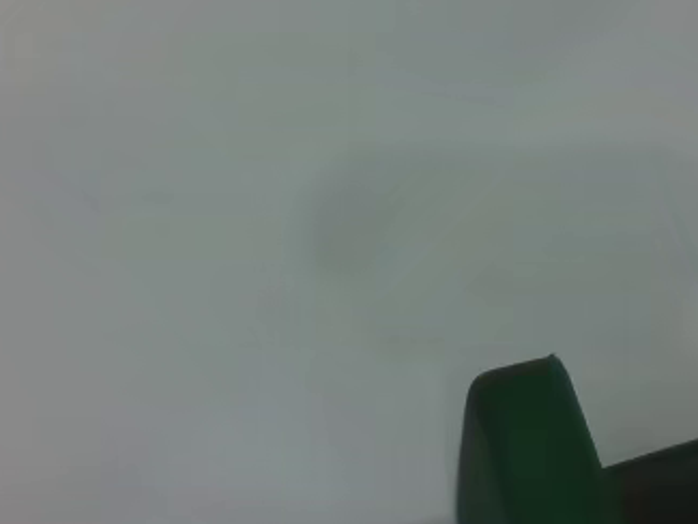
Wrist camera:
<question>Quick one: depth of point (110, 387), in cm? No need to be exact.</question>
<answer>Somewhere near 33cm.</answer>
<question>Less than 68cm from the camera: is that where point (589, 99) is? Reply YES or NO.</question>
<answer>YES.</answer>
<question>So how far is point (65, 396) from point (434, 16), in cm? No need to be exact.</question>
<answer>About 15cm.</answer>
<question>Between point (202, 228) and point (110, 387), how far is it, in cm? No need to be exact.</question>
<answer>Around 5cm, point to point.</answer>
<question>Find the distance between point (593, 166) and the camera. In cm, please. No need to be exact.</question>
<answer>That's 33cm.</answer>
